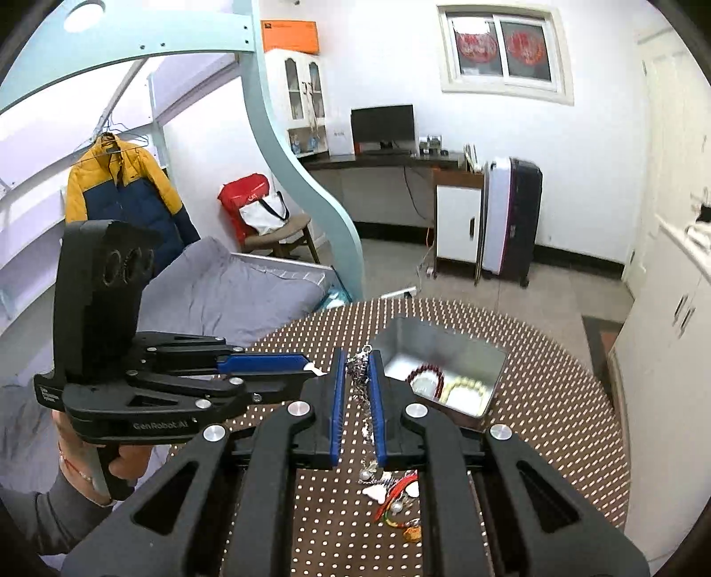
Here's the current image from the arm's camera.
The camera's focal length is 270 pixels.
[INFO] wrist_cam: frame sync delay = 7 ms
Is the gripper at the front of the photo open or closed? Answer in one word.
Closed
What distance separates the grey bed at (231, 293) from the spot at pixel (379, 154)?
149.5 centimetres
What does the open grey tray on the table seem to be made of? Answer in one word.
Metal
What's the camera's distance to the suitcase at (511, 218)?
136.6 centimetres
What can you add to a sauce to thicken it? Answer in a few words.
A cornstarch and water slurry
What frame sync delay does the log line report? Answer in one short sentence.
The frame sync delay is 7 ms.
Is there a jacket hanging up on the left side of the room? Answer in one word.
Yes
